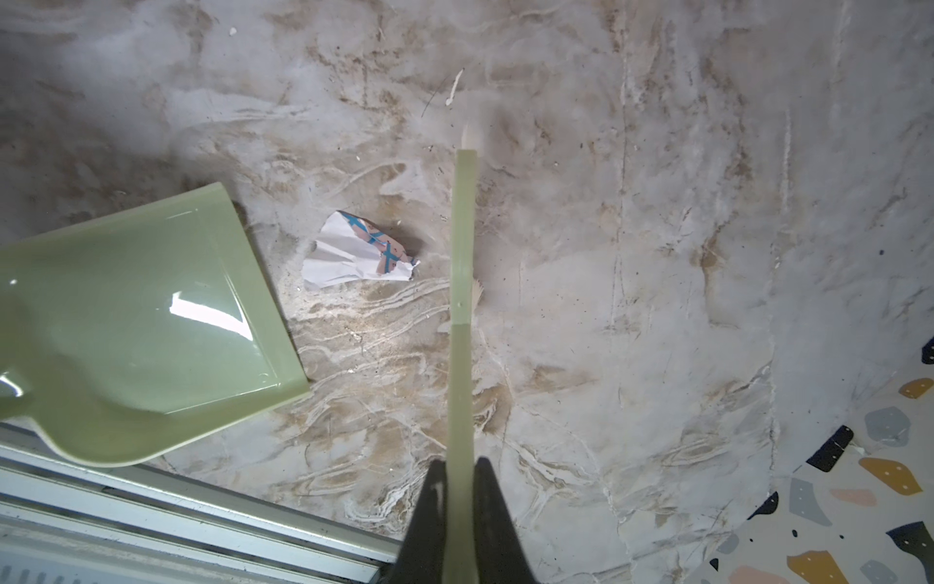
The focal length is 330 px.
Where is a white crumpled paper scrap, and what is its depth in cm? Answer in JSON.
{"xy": [359, 250], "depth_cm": 19.8}
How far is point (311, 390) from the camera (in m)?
0.230
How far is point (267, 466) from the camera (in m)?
0.246
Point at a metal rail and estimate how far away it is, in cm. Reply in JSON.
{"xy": [152, 506], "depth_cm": 24.3}
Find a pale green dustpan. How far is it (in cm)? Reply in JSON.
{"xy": [142, 324], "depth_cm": 18.6}
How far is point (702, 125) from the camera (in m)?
0.211
